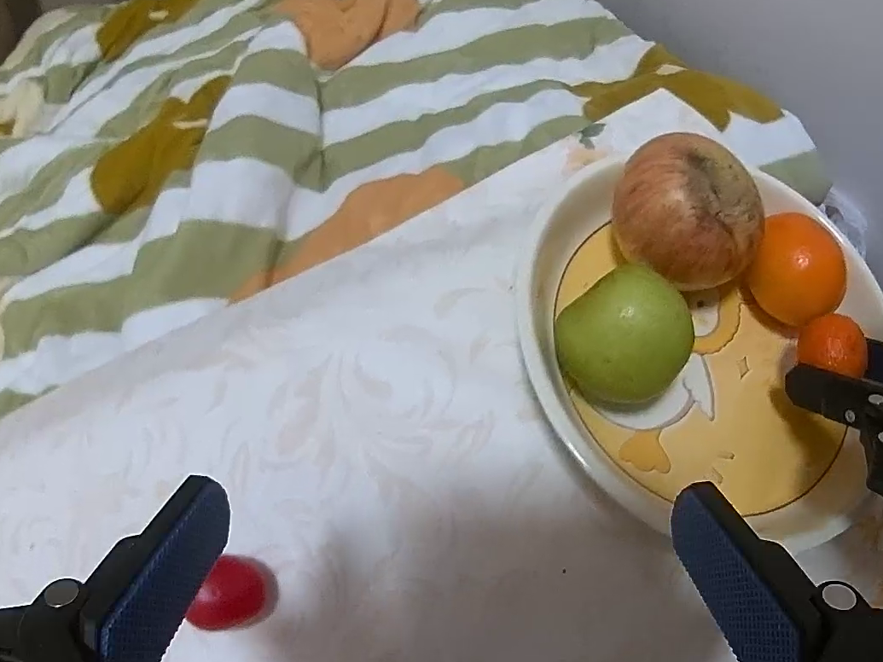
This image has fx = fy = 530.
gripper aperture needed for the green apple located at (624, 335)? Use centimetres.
~5.3 centimetres
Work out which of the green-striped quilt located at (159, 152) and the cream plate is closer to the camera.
the cream plate
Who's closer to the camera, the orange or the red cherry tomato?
the red cherry tomato
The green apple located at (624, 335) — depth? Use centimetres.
~17.4 centimetres
